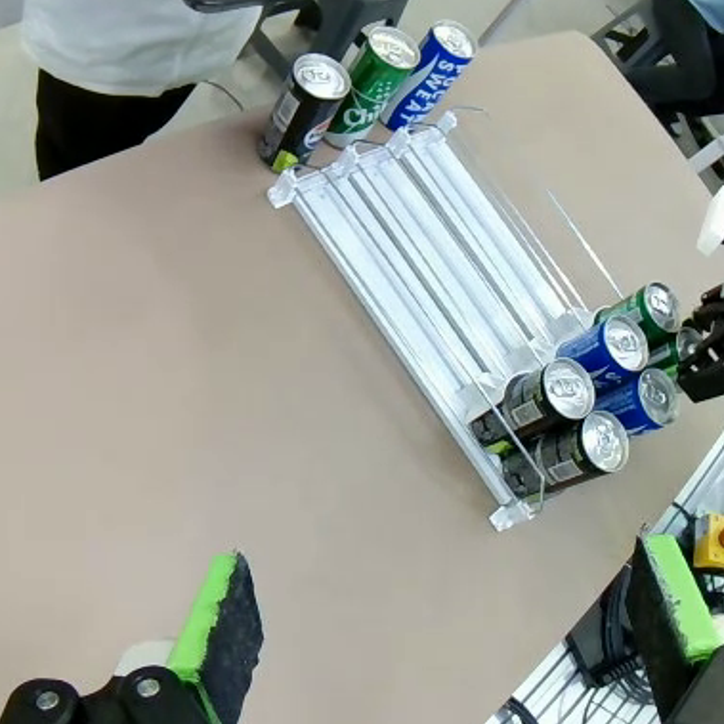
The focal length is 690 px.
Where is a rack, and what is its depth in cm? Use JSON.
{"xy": [440, 256], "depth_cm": 68.4}
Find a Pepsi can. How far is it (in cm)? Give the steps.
Position in the image: (614, 352)
Edge pixels: (591, 328), (624, 382)
Size in the image = √((624 - 591)² + (382 - 328)²) = 63 px
True size ≈ 5.4 cm
Depth = focal length · true size / size in the image = 690 · 5.4 / 63 = 59.1 cm
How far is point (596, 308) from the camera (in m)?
0.774
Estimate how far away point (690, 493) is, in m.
0.958
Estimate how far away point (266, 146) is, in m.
0.626
